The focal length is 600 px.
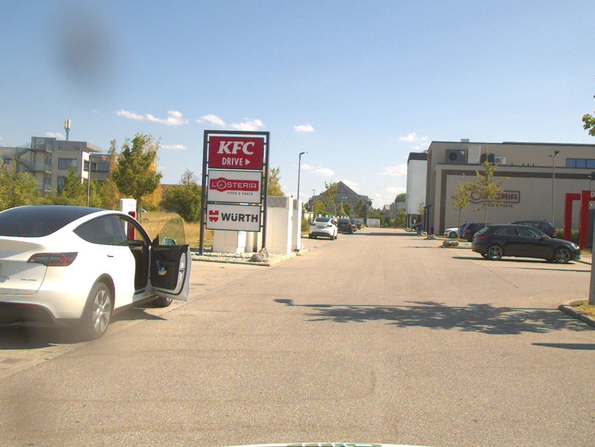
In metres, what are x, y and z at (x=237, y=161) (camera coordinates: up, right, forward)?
(2.12, -2.16, 21.55)

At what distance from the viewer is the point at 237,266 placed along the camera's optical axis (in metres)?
19.0

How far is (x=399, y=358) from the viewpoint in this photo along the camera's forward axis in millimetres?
6802

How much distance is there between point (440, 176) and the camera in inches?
2376

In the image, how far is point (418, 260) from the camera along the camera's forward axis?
22.8 metres

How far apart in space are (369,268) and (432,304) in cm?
773

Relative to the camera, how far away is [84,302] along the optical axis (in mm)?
7239

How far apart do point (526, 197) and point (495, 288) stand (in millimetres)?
48557

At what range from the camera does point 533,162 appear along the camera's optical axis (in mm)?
62331

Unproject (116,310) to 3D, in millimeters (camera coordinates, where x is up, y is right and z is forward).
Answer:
(-1123, -2471, 8224)

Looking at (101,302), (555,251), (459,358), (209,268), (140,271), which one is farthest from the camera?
(555,251)

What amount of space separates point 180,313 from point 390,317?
3.42 m

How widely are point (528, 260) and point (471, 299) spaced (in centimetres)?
1340

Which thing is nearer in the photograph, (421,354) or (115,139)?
(421,354)

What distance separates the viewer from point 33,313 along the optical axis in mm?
6873

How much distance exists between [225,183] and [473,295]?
1133 centimetres

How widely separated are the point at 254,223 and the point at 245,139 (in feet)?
9.55

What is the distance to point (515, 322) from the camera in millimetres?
9360

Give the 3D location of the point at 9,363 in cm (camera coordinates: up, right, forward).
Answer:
(-144, -311, 652)

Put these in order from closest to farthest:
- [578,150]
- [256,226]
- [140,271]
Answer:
1. [140,271]
2. [256,226]
3. [578,150]

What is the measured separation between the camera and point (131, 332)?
8.09m

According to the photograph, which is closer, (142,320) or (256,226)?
(142,320)

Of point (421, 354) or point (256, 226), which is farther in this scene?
point (256, 226)
